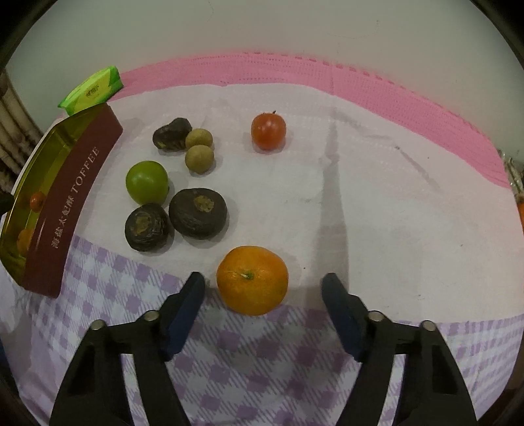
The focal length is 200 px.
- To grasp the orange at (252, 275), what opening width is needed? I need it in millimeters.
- 40 millimeters
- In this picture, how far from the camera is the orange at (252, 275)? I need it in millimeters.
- 103 millimeters
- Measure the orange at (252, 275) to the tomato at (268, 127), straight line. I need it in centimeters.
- 12.1 centimeters
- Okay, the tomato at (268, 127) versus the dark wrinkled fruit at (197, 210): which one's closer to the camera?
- the dark wrinkled fruit
